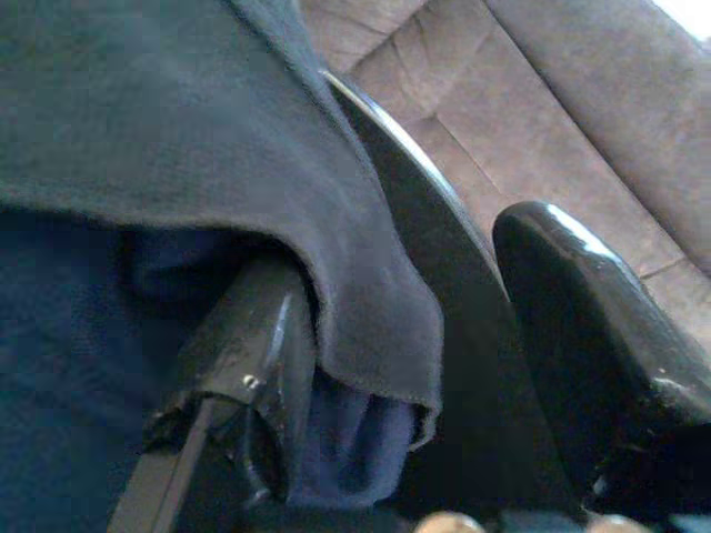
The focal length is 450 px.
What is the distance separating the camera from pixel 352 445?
0.344 feet

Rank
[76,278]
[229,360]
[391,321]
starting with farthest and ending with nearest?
[391,321] → [76,278] → [229,360]

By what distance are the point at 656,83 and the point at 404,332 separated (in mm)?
833

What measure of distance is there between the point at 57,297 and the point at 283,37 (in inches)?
2.81

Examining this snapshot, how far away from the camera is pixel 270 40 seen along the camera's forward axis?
9.5 centimetres

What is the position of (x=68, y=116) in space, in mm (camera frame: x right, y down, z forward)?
(-43, -21, 67)

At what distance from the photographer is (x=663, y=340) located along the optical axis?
5.7 centimetres

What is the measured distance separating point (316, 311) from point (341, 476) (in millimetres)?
49

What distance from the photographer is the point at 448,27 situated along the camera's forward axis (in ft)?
2.498

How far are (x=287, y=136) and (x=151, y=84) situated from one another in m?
0.027

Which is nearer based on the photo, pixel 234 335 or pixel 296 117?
pixel 234 335

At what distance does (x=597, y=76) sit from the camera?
0.736 meters

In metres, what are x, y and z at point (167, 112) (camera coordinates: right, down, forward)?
(-0.029, -0.023, 0.070)

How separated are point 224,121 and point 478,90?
77.1 cm

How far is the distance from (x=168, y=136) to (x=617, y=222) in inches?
34.03

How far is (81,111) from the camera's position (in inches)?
2.65

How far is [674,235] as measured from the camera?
0.784 metres

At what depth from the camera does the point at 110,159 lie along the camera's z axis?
2.61 inches

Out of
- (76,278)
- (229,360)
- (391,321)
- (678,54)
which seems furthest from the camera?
(678,54)

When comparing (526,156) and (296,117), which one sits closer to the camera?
(296,117)

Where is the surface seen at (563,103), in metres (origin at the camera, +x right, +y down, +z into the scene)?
(0.357, -0.266, 0.765)

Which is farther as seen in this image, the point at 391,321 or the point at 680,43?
the point at 680,43

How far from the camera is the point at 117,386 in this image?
0.293 ft
